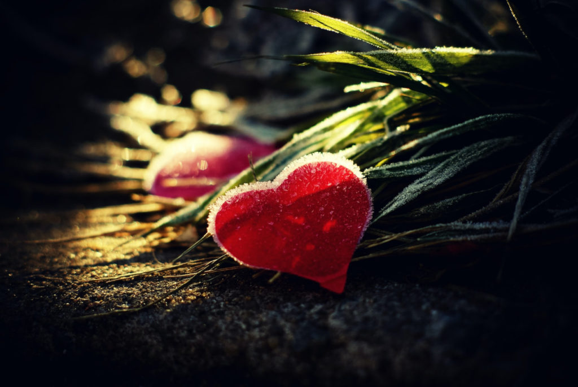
**Question:** How far is the dark green leaf near (330, 25) from me, looking through this camera? Measure in cm. Round it.
**Answer:** That's 9 cm.

**Question:** How far does the camera sit from the green grass blade near (427, 61)? Measure in cm. Round it.
**Answer:** Close to 9 cm.

**Question:** Depth to the spot at (180, 332), please. Measure in cm. Round it.
**Answer:** It's roughly 8 cm from the lens.

**Question:** Tell me the distance from the viewpoint to the spot at (144, 324). Measure in cm. Round it.
**Answer:** The camera is 8 cm from the spot at (144, 324).

**Question:** Estimate the distance between the camera and the spot at (219, 324). Measure in cm. Round it.
**Answer:** Somewhere near 8 cm.

**Question:** how far away is the spot at (256, 331) from the camera in this shot
Measure in cm. Round it.
**Answer:** Roughly 8 cm.

**Question:** Next, the distance between the green grass blade near (427, 61) and the dark green leaf near (330, 25). Measure in cm. Round it.
**Answer:** They're about 2 cm apart.

